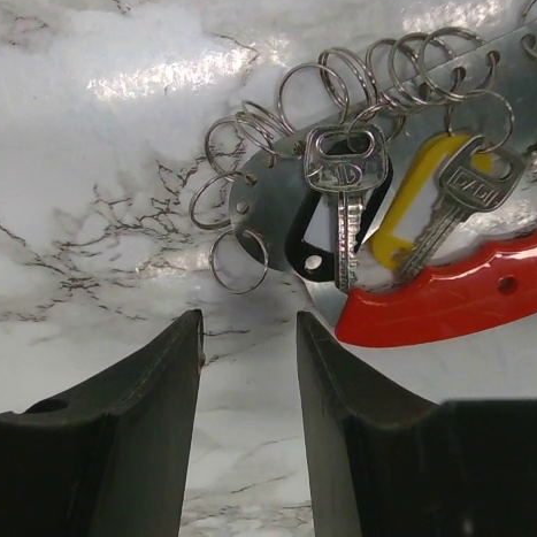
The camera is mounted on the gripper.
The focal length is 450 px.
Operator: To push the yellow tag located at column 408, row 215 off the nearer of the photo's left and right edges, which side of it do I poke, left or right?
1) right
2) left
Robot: 2) left
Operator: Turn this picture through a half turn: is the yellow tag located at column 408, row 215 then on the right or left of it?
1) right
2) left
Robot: 2) left
